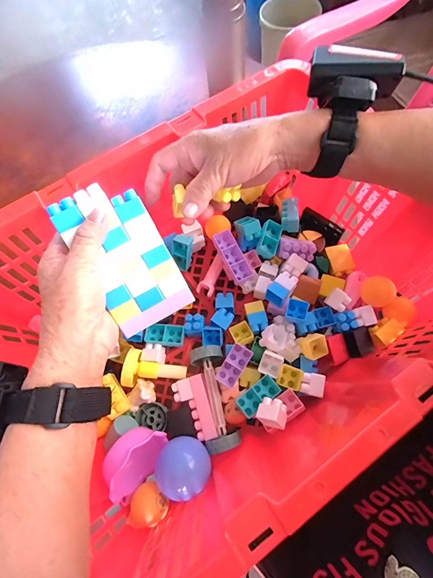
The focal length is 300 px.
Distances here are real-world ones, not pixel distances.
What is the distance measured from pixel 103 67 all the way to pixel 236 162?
55.4cm

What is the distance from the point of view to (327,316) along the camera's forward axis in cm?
38.3

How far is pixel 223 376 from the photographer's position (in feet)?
1.16

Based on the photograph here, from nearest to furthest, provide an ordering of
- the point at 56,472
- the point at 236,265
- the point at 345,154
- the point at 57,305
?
the point at 56,472, the point at 57,305, the point at 345,154, the point at 236,265

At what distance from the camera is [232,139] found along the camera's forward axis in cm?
25.7

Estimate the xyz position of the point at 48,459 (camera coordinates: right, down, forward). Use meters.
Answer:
(-0.103, 0.104, 0.186)

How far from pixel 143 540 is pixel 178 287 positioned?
0.25 m

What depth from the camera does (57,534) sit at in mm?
175

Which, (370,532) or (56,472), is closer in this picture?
(56,472)

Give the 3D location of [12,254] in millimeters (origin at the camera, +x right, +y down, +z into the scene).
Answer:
(-212, -36, 316)

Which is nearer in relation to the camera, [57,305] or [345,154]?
[57,305]

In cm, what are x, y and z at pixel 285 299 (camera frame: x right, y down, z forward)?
(8.3, 1.3, 37.0)

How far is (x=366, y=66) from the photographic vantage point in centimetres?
23.7

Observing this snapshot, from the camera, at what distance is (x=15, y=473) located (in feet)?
0.58

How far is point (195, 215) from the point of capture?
10.95 inches

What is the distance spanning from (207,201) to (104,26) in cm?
174.8

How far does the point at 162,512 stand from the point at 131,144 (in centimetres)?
37.1

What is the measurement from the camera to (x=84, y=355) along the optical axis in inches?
8.61

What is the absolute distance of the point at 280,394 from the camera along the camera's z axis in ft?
1.13

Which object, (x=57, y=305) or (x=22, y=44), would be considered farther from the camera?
(x=22, y=44)

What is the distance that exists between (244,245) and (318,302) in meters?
0.12

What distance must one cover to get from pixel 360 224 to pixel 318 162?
14.9 cm

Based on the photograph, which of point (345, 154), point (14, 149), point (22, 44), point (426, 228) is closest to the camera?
point (345, 154)
